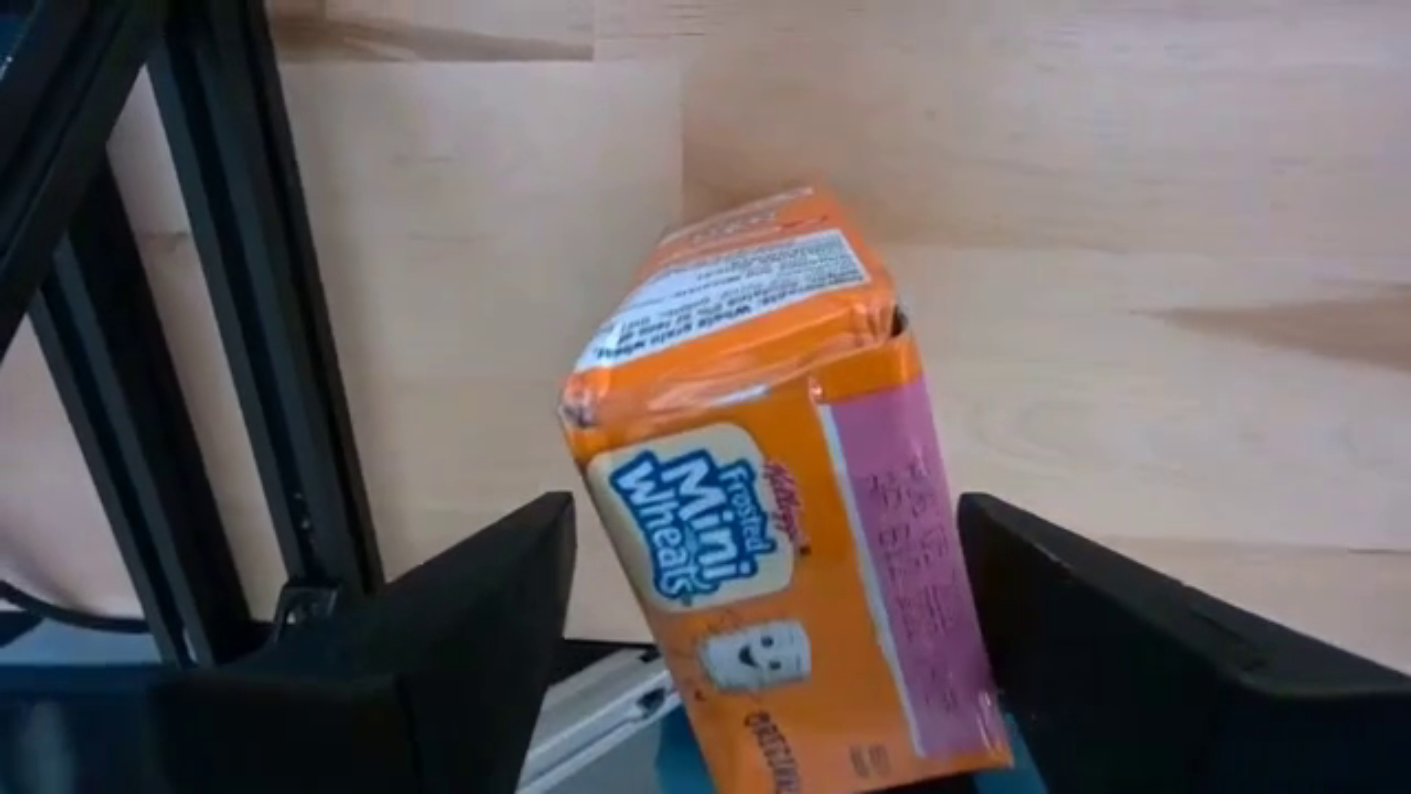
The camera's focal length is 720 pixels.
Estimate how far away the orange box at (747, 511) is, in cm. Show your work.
Physical size: about 4.0 cm
Endpoints: (612, 542), (941, 467)
Apparent size = sqrt((941 - 612)^2 + (542 - 467)^2) = 337 px
Depth = focal length * physical size / apparent size = 720 * 4.0 / 337 = 8.5 cm
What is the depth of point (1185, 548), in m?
0.224
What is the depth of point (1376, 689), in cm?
4.7
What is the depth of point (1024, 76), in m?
0.173
